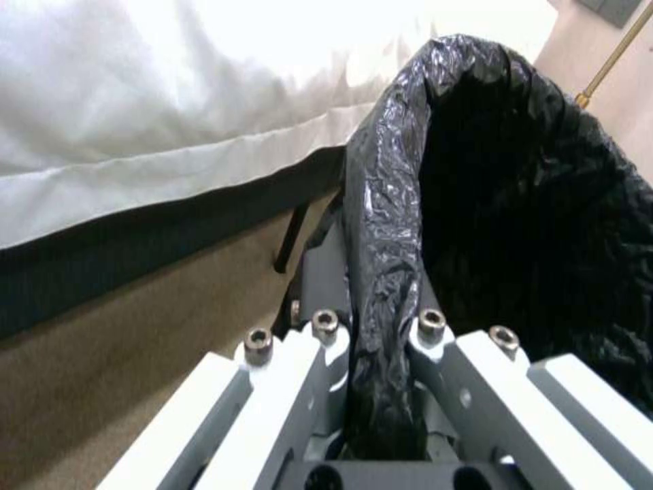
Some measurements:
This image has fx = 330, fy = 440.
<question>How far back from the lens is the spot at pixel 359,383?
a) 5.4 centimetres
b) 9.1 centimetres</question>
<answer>b) 9.1 centimetres</answer>
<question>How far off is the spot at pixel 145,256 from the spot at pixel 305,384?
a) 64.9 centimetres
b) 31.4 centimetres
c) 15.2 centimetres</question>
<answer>b) 31.4 centimetres</answer>
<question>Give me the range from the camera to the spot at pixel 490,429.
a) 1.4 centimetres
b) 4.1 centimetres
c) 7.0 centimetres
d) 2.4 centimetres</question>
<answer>c) 7.0 centimetres</answer>
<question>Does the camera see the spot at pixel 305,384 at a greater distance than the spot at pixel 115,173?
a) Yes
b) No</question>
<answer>b) No</answer>
